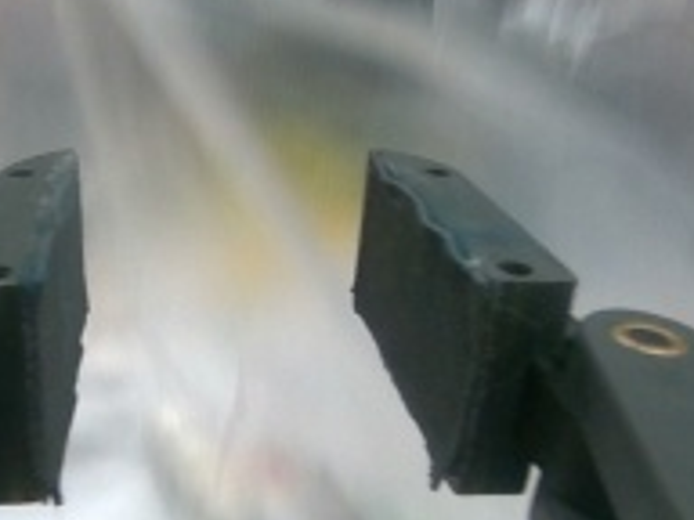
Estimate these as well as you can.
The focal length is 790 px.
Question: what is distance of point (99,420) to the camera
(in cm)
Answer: 41.1 cm

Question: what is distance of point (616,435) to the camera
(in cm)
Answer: 7.4 cm

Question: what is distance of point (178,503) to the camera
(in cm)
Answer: 36.3 cm

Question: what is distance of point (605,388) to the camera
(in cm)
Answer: 7.8 cm

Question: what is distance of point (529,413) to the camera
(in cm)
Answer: 9.0 cm

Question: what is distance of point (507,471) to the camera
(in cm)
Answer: 9.4 cm

